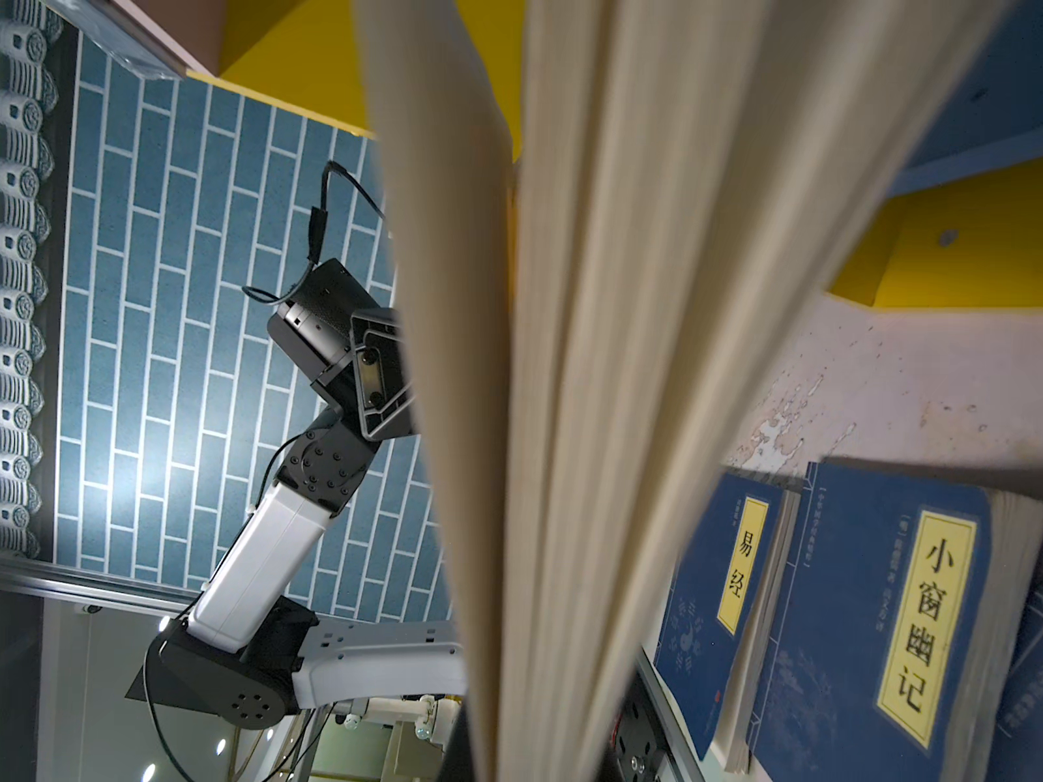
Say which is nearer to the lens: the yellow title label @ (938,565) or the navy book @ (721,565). yellow title label
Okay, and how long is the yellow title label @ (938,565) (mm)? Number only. 92
